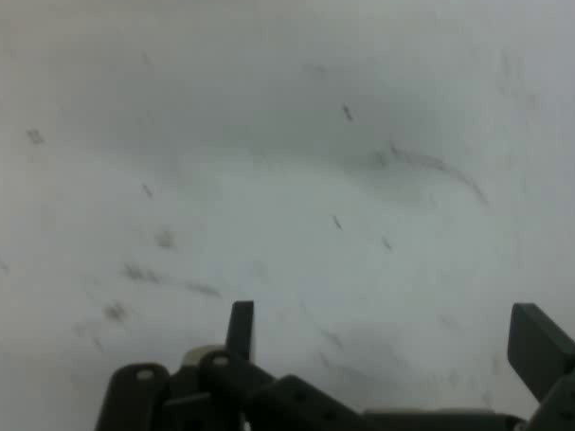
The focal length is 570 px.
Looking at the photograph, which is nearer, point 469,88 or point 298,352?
point 469,88

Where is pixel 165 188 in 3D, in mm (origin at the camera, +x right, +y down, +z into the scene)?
(-60, -14, 282)

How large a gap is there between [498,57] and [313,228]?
4.57 inches

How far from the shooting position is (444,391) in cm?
29.4

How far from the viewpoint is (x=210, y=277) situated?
289mm

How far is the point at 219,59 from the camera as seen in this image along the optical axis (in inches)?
10.62

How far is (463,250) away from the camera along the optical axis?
28.0cm

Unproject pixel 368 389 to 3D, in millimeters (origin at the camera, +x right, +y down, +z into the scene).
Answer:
(41, 90, 296)

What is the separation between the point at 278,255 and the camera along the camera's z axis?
285 millimetres

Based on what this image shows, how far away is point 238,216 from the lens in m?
0.283

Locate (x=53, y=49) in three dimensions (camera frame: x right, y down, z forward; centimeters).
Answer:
(-11.1, -7.9, 27.3)

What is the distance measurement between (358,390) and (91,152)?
0.590 feet

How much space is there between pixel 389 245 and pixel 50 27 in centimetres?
19.2

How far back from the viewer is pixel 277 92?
27.1 centimetres

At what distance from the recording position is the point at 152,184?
282 mm

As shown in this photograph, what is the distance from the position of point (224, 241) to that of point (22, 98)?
11.9 centimetres

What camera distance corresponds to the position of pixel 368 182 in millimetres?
276

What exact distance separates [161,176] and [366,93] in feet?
0.350

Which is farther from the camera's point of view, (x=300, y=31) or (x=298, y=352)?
(x=298, y=352)

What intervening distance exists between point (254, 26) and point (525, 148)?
138 millimetres
